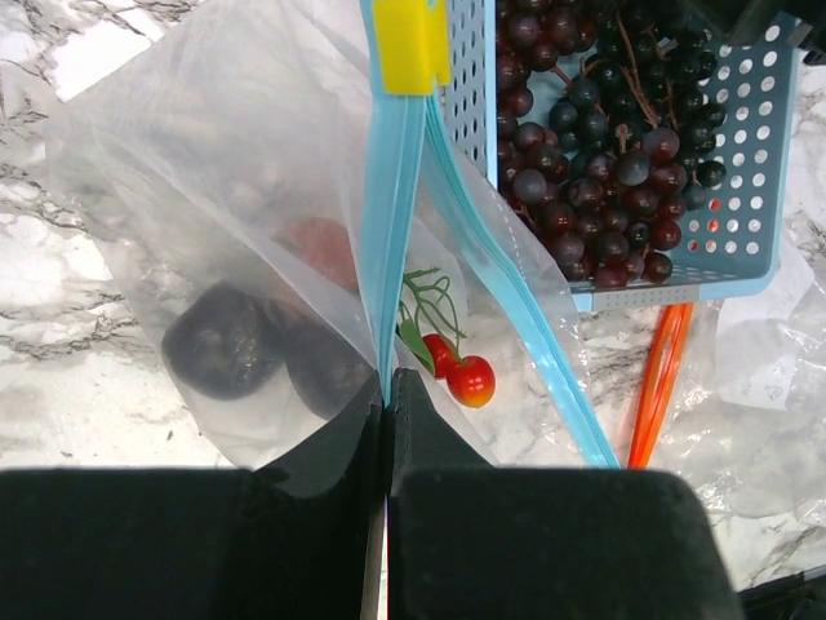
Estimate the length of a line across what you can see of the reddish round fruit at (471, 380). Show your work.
True span ≈ 2.3 cm
Endpoints: (458, 361), (486, 402)
Span in the image = √((486 − 458)² + (402 − 361)²) = 50 px
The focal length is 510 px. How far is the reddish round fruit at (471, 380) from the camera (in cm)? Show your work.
Distance = focal length × true span / span in the image = 510 × 2.3 / 50 = 23.5 cm
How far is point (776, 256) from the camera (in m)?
0.324
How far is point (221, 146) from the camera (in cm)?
29.2
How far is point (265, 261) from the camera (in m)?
0.289
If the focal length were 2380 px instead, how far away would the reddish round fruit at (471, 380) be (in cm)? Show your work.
Distance = focal length × true span / span in the image = 2380 × 2.3 / 50 = 109.5 cm
